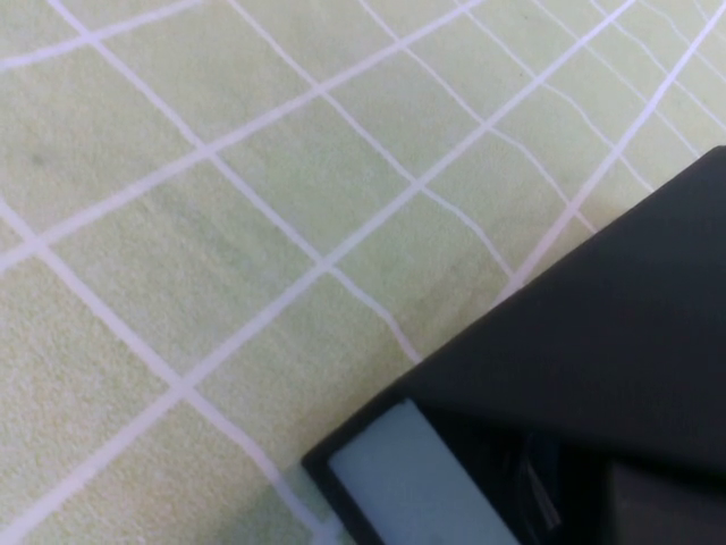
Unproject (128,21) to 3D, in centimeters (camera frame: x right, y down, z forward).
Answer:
(-5.8, -6.6, 17.4)

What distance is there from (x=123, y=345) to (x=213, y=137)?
0.061 m

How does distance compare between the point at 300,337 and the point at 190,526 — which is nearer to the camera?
the point at 190,526

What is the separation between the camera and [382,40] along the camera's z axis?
22.2 cm

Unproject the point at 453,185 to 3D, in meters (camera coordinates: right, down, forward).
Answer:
(0.028, -0.028, 0.201)

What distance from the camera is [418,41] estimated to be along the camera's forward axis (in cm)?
23.2

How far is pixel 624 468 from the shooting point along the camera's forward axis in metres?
0.087

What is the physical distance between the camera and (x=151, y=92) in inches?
6.50

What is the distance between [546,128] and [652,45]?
129 millimetres

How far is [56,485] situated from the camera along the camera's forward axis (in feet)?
0.370

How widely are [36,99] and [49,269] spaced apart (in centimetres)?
4.3

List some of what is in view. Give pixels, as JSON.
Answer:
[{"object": "case", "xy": [613, 329]}]

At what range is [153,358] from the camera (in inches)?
5.18

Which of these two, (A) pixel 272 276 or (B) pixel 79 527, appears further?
(A) pixel 272 276

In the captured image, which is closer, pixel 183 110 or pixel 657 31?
pixel 183 110

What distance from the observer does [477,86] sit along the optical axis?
23.5 cm

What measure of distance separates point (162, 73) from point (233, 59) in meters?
0.022

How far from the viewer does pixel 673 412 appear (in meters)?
0.098
